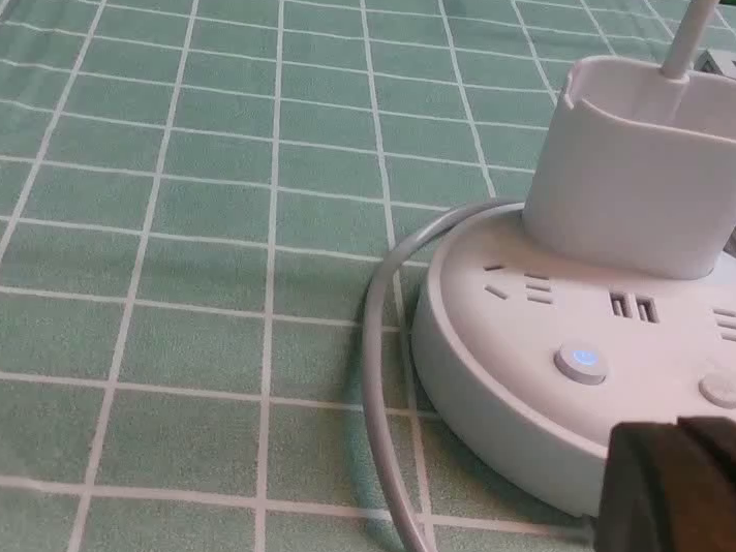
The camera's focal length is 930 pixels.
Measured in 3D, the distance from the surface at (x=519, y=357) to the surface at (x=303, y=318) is 8.3 cm.
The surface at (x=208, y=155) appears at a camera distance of 40.5 cm.
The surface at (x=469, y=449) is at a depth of 29.6 cm.
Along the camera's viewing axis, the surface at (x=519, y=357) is 28.6 cm out.
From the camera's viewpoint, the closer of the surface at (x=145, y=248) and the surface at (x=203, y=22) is the surface at (x=145, y=248).
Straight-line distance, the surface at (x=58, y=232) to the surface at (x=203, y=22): 20.8 cm.
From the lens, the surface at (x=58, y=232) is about 34.7 cm away.
